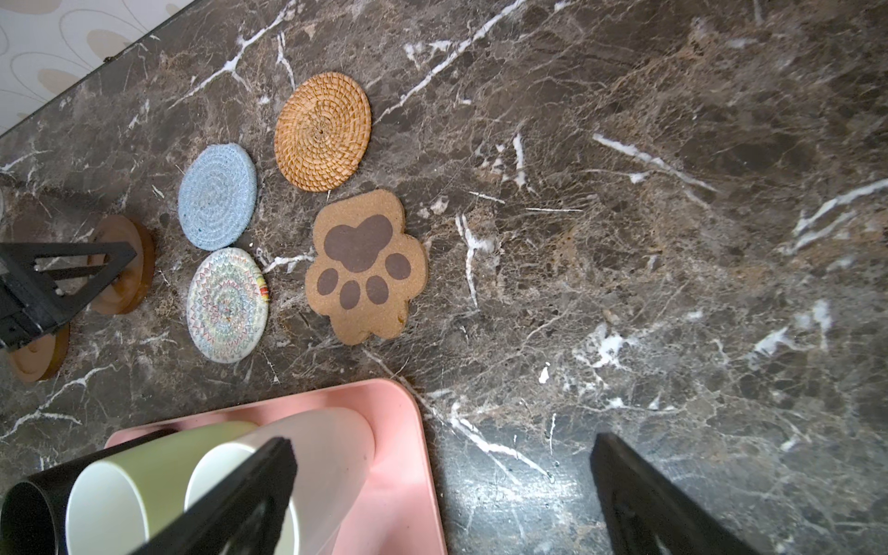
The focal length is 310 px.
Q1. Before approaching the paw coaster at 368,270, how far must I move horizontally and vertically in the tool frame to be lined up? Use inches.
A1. left 2.6 in, down 1.1 in

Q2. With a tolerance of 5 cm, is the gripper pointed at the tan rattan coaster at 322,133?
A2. no

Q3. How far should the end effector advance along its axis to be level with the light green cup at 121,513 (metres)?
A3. 0.068 m

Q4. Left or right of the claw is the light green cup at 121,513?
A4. left

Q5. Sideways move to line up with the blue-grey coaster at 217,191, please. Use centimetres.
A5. left 23.8 cm

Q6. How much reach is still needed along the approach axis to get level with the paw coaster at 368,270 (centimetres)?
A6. 17.8 cm

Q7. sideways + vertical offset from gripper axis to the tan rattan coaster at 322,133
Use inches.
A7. left 4.6 in, up 2.7 in

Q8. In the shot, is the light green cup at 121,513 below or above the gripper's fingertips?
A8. below

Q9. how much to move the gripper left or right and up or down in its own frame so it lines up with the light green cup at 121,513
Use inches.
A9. left 9.4 in, down 6.3 in

